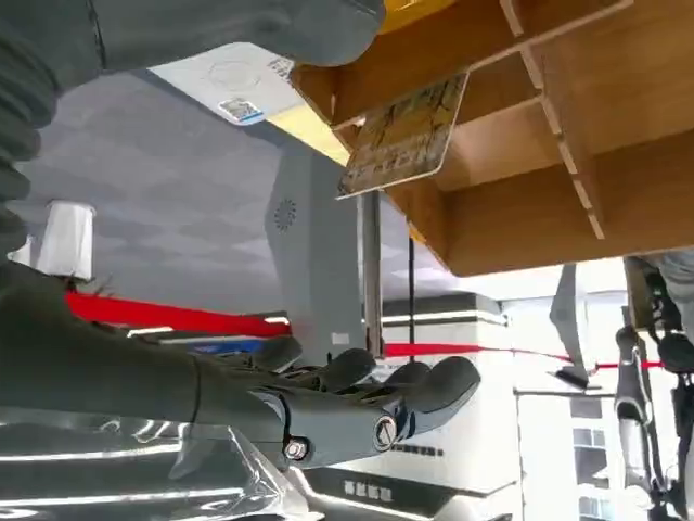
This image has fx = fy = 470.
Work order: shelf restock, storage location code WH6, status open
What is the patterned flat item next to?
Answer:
The wooden shelf unit
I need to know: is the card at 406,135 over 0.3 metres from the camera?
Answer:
no
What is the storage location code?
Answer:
The storage location code is WH6.
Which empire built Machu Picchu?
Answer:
The Inca Empire
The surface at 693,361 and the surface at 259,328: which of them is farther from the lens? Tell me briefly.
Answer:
The surface at 693,361, by depth.
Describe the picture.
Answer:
An upside-down view of an indoor space shows dark robotic fingers near a wooden shelf with a thin patterned item sticking out, with red straps and other robot-like machines in the background.
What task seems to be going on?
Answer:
A robot with dark fingers seems to be handling items at a wooden shelf.
